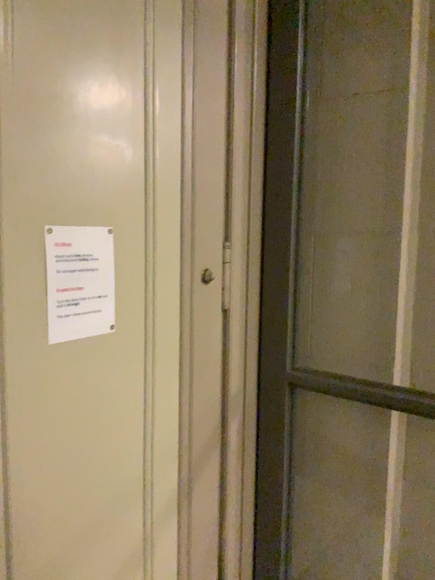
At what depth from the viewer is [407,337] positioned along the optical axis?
180 centimetres

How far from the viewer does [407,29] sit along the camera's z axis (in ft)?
5.66

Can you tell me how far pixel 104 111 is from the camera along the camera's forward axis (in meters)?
1.27

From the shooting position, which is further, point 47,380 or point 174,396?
point 174,396

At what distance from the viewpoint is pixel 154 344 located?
146 centimetres

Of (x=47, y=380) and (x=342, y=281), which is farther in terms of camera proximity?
(x=342, y=281)

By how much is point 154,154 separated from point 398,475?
1576 millimetres

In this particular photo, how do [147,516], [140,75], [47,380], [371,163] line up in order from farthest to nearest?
[371,163] → [147,516] → [140,75] → [47,380]

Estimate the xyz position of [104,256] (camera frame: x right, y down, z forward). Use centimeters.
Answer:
(-30, -7, 131)

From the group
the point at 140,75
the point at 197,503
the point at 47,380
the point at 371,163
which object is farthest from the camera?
the point at 371,163

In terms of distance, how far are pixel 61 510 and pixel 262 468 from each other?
906 mm

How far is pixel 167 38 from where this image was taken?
4.59ft

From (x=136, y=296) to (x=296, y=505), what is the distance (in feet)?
4.14

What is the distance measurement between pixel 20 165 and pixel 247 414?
1.24 metres

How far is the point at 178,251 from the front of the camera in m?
1.51

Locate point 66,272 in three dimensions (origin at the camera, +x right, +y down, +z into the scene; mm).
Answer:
(-383, -30, 1221)

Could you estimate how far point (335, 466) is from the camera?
196 cm

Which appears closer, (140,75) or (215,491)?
(140,75)

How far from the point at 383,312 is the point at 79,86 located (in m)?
1.31

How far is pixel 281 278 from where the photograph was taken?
1.82 metres

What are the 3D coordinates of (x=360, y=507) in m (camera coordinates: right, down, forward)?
(0.57, 0.89, 1.92)

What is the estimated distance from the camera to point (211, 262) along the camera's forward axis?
1661 mm

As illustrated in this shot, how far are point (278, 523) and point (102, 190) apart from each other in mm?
1523
